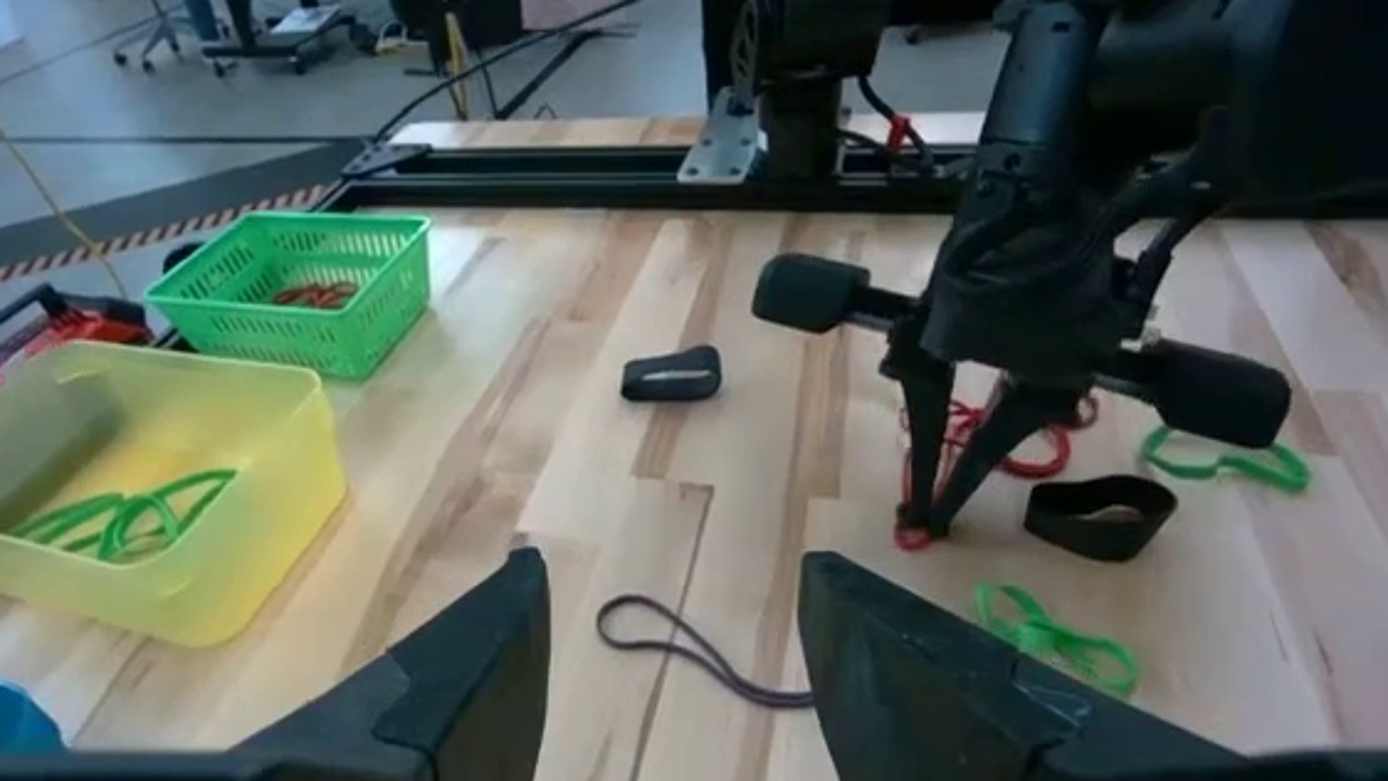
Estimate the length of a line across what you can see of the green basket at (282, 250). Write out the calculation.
Real size ≈ 16.7 cm
Edges: (149, 290), (428, 298)
Size in pixels = √((428 - 149)² + (298 - 290)²) = 279 px
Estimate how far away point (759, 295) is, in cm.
35.3
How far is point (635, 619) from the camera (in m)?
0.331
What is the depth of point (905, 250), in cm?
51.4
